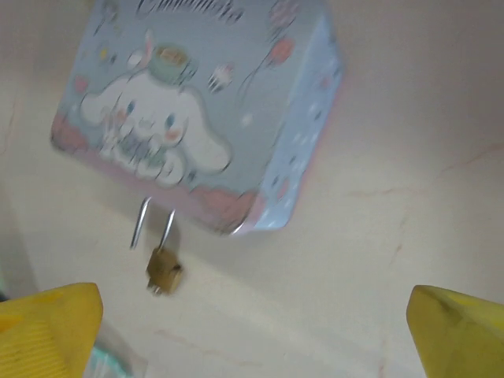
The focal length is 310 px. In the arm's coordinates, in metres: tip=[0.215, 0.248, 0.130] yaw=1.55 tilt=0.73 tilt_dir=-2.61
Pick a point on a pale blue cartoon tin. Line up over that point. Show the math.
Pale blue cartoon tin: pixel (197, 100)
Where the gripper would land: (331, 264)
Error right in the image ≈ -0.056 m
Error up in the image ≈ 0.092 m
Image right, in the arm's axes = (cos(yaw), sin(yaw)) = (cos(1.55), sin(1.55)) = (0.021, 1.000)
Image up, in the arm's axes = (-sin(yaw), cos(yaw)) = (-1.000, 0.021)
Move = error right * image right + error up * image up = -0.056 * (0.021, 1.000) + 0.092 * (-1.000, 0.021) = (-0.093, -0.054) m
New position = tip + move = (0.215, 0.248) + (-0.093, -0.054) = (0.122, 0.194) m
Length of the move = sqrt((-0.093)^2 + (-0.054)^2) = 0.108 m
Already lined up (within 0.02 m)? 0.108 >= 0.02, so no
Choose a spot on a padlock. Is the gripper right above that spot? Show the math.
Padlock: pixel (165, 271)
Where the gripper would land: (331, 264)
Error right in the image ≈ -0.127 m
Error up in the image ≈ -0.011 m
Image right, in the arm's axes = (cos(yaw), sin(yaw)) = (cos(1.55), sin(1.55)) = (0.021, 1.000)
Image up, in the arm's axes = (-sin(yaw), cos(yaw)) = (-1.000, 0.021)
Move = error right * image right + error up * image up = -0.127 * (0.021, 1.000) + (-0.011) * (-1.000, 0.021) = (0.008, -0.127) m
New position = tip + move = (0.215, 0.248) + (0.008, -0.127) = (0.223, 0.121) m
Length of the move = sqrt(0.008^2 + (-0.127)^2) = 0.127 m
Lined up (within 0.02 m)? 0.127 >= 0.02, so no
